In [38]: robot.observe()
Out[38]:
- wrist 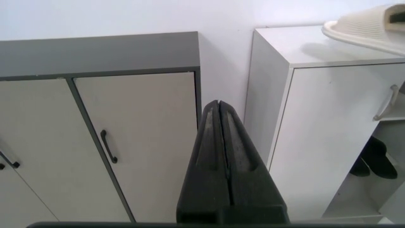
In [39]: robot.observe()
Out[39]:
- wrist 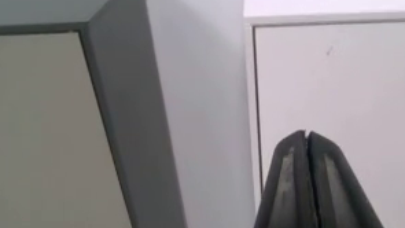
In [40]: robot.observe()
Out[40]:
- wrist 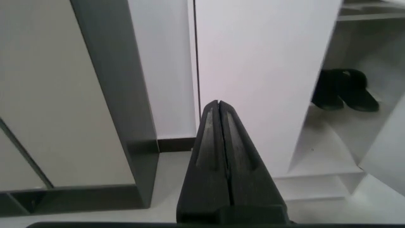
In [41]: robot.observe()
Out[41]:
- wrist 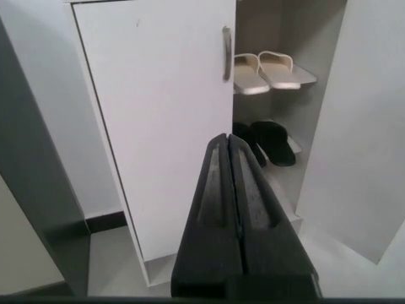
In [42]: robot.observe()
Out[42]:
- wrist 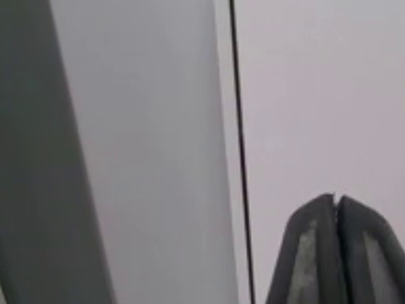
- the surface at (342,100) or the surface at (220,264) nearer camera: the surface at (342,100)
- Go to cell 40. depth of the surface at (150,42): 58.9 centimeters
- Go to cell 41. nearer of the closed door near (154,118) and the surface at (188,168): the closed door near (154,118)
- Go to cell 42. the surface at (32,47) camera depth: 60.1 centimeters
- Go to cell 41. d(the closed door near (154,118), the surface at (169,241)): 32.7 centimeters
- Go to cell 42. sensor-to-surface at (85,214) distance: 72.2 centimeters
